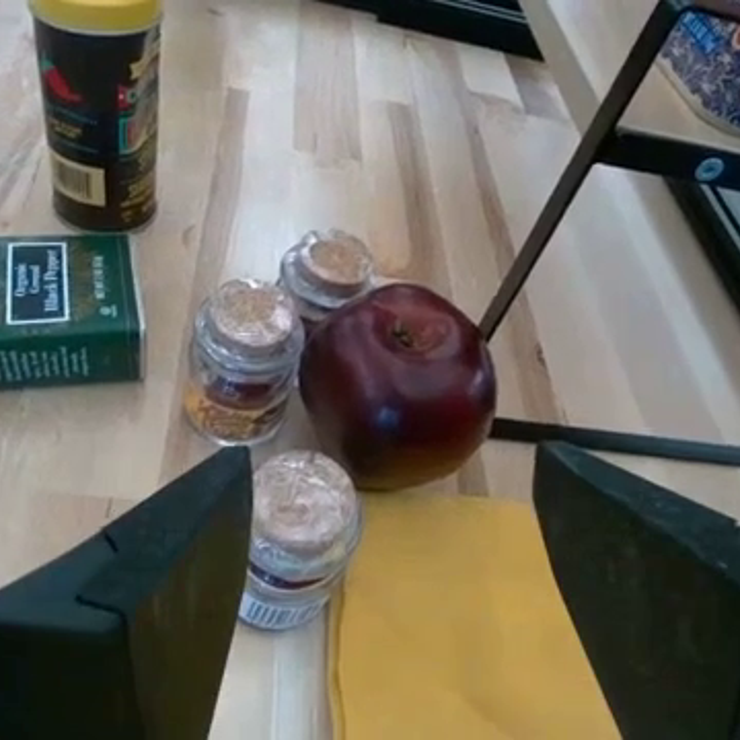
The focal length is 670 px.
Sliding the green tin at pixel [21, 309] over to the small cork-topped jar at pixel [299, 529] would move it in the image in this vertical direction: down.
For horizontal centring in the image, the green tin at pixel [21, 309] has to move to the right.
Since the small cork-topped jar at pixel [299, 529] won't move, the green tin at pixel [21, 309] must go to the right in the image to meet it.
